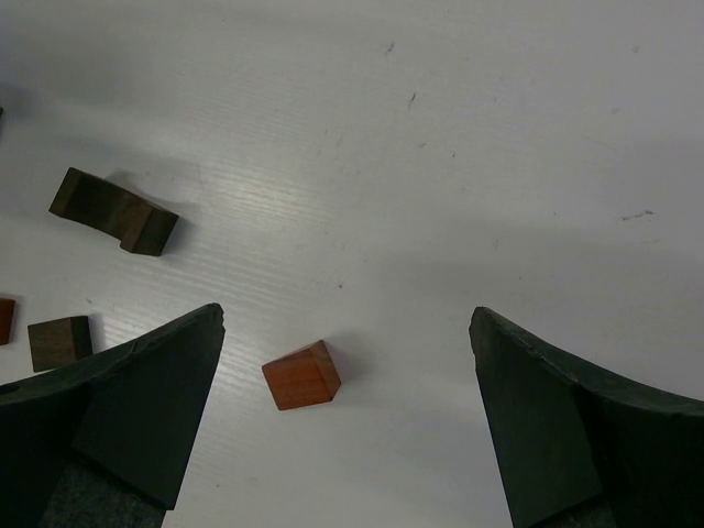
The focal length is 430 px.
If the arm carries something sideways from the small dark brown cube at [59, 341] to the reddish-brown block at [301, 378], which direction does it move across the picture, left or right?
A. right
B. left
Answer:
A
Suppose the reddish-brown block at [301, 378] gets towed away from the small dark brown cube at [59, 341]. Which side of the reddish-brown block at [301, 378] is at the front, right or left?
A. right
B. left
Answer:
A
